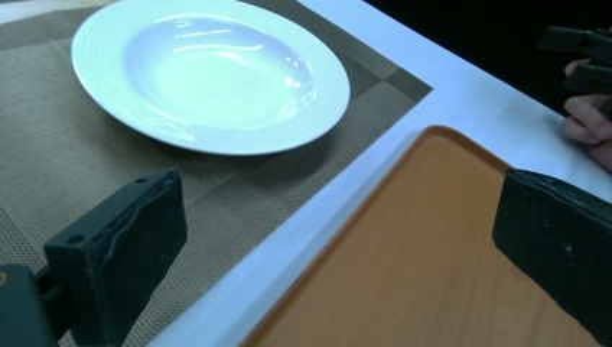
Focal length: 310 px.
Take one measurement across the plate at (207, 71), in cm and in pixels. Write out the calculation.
Actual span ≈ 20.5 cm
Edge pixels: (78, 77), (347, 77)
Apparent span = 347 − 78 = 269 px
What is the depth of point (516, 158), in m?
0.35
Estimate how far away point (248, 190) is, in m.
0.23
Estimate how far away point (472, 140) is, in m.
0.32
